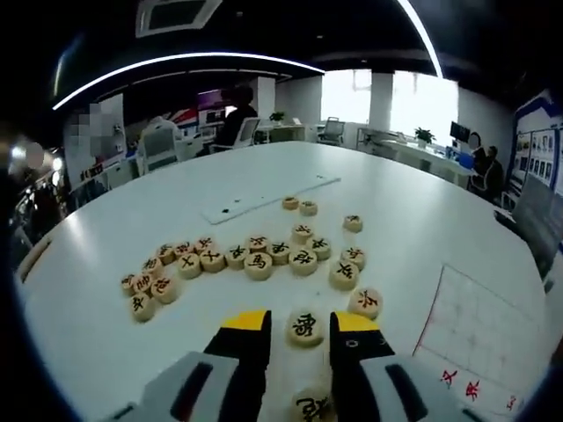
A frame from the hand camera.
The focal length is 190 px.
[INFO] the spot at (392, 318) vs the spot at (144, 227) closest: the spot at (392, 318)
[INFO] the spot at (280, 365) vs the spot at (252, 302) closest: the spot at (280, 365)
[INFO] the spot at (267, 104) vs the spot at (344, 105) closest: the spot at (344, 105)
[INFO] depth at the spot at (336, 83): 418 cm
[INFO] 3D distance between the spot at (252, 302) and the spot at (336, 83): 608 cm
